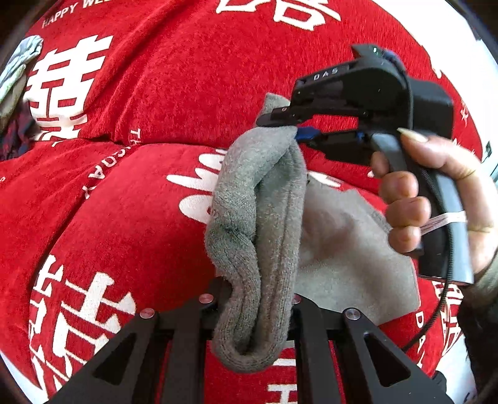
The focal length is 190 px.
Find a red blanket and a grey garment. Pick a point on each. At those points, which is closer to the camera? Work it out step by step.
Red blanket: pixel (102, 222), depth ~ 19.4 cm
Grey garment: pixel (253, 233), depth ~ 10.9 cm
Compare the depths: 10.9 < 19.4
Answer: grey garment
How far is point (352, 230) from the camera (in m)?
0.281
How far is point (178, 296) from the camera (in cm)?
16.1
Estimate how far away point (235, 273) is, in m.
0.092
